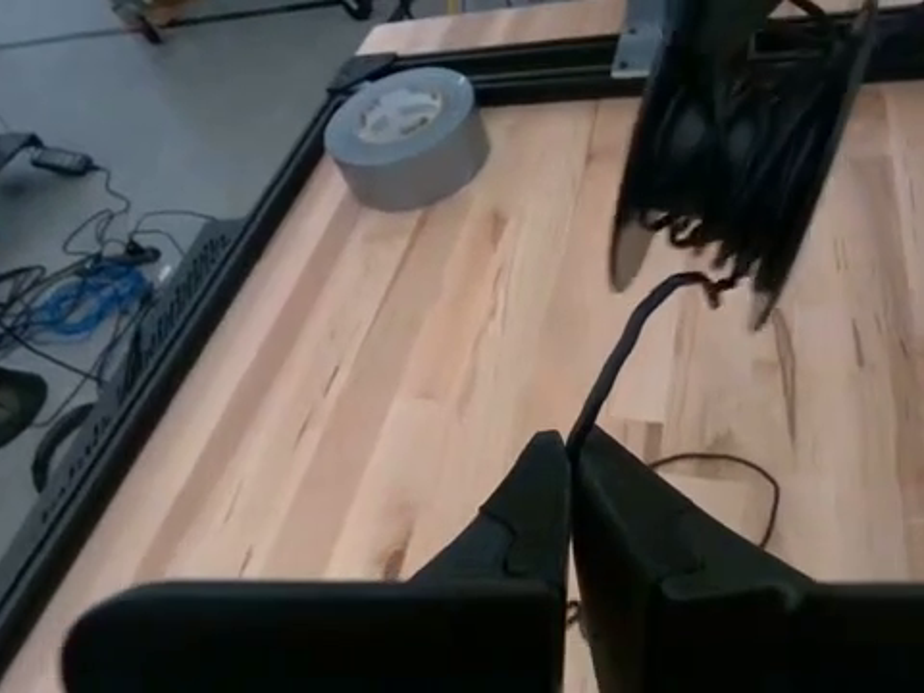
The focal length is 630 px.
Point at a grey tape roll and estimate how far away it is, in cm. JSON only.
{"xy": [407, 145], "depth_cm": 50.1}
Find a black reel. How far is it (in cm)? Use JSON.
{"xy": [742, 122], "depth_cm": 14.0}
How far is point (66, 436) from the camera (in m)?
1.515
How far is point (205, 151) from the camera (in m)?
2.143
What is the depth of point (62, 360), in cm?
167.6
